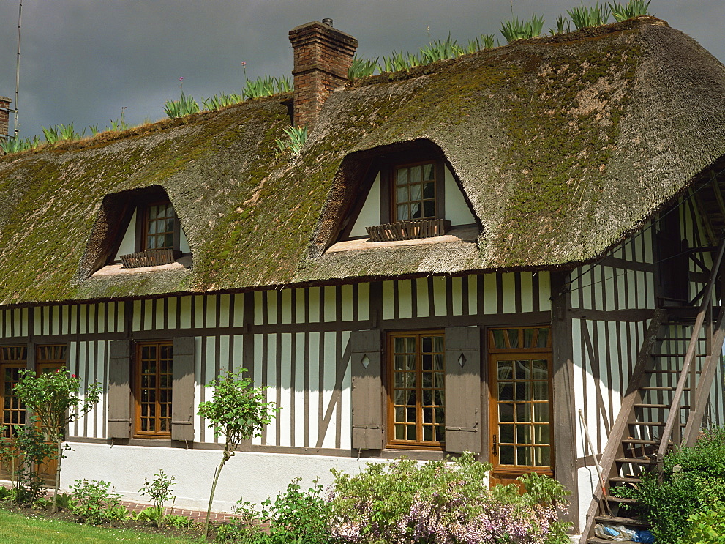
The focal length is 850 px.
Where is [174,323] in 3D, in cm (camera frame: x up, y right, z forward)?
(-77, -282, 1278)

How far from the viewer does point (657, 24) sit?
11091 millimetres

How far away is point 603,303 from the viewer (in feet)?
33.1

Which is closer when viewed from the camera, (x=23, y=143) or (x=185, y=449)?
(x=185, y=449)

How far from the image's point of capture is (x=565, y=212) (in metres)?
9.15

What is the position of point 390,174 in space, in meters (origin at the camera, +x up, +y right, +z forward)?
(1.29, 0.37, 11.34)

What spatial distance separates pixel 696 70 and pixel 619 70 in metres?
0.88

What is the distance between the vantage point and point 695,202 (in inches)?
490

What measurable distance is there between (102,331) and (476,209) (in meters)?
6.88

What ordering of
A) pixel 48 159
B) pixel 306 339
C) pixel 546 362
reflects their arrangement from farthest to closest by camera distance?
pixel 48 159 > pixel 306 339 > pixel 546 362

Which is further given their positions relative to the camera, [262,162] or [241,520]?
[262,162]

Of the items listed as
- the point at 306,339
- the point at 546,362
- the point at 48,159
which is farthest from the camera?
the point at 48,159

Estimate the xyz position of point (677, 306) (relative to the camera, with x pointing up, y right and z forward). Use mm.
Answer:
(-476, 4363, 11803)

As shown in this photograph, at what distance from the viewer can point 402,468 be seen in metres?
8.27

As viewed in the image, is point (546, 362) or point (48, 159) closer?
point (546, 362)

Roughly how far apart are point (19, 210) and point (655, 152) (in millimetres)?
11756

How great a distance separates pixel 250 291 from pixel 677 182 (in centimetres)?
542

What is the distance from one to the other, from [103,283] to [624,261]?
7.59 m

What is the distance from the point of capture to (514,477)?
973 centimetres

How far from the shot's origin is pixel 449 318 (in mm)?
10181

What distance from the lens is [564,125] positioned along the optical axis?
10214 mm

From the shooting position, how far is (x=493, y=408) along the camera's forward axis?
390 inches

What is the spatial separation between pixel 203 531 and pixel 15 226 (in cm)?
800
